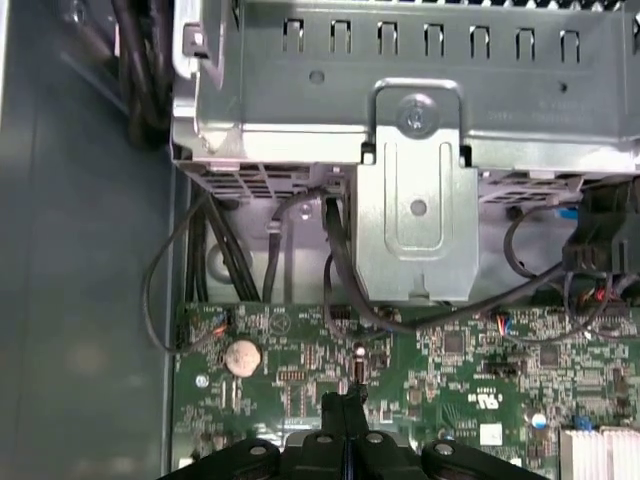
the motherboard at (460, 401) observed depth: 9 inches.
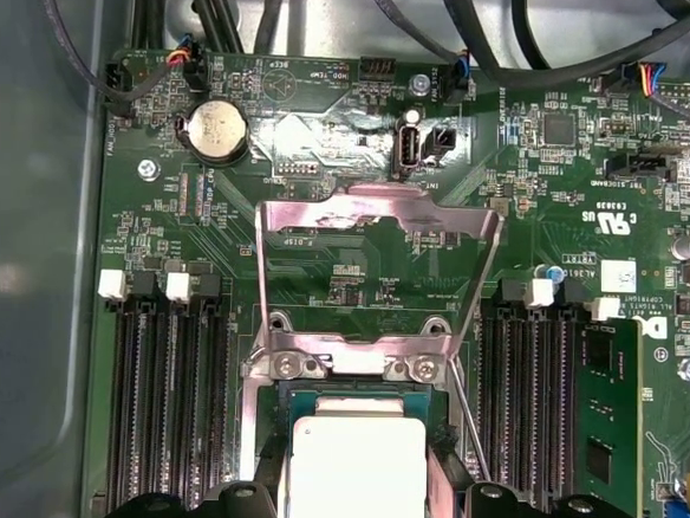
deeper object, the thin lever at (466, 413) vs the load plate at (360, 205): The thin lever.
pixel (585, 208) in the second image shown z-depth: 7 inches.
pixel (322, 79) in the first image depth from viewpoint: 6 inches.
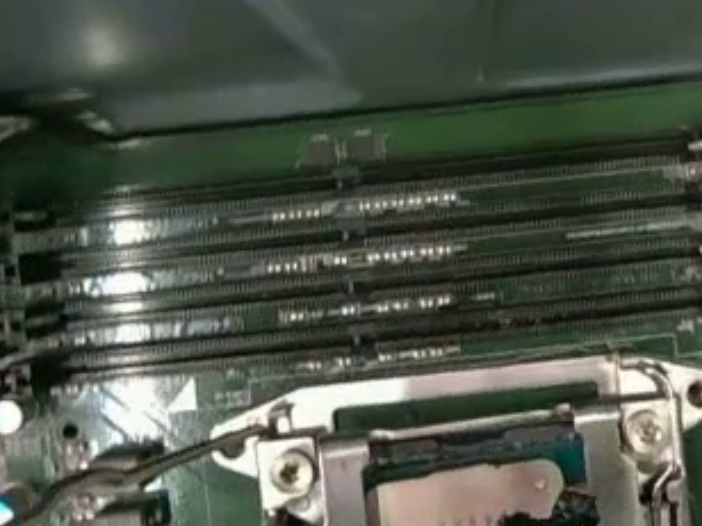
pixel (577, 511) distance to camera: 7 inches.
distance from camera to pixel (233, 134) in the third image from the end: 6 inches.
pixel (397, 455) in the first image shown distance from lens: 4 inches.
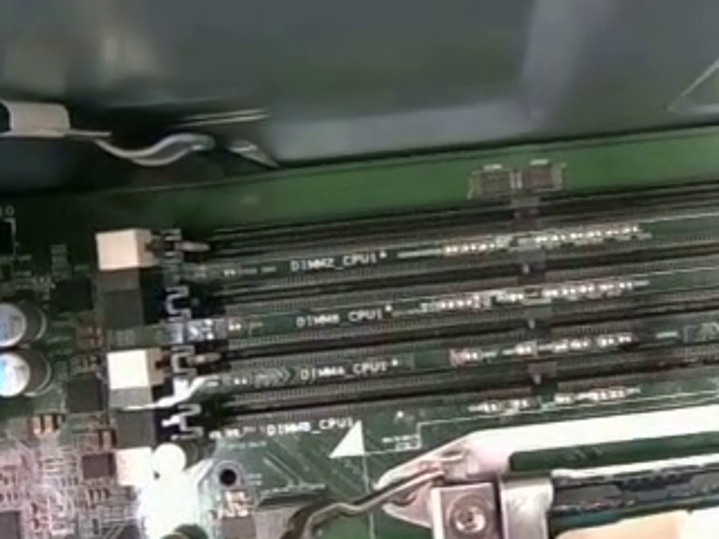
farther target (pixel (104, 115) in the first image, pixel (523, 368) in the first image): Pixel (523, 368) in the first image.
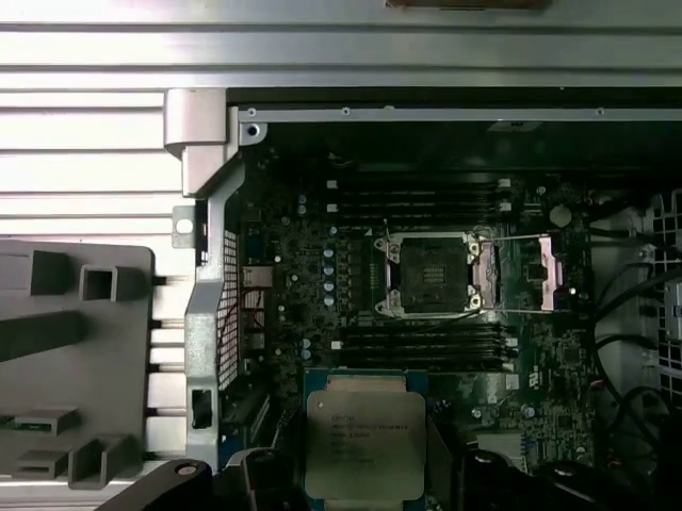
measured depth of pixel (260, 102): 9 inches.
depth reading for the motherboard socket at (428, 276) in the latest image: 15 inches.
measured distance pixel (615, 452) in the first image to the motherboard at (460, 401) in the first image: 4 inches.
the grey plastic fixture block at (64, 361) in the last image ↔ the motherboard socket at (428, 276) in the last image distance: 13 inches.
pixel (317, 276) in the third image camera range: 7 inches.
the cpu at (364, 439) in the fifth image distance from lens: 6 inches.
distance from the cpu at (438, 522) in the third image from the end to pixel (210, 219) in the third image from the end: 3 inches.
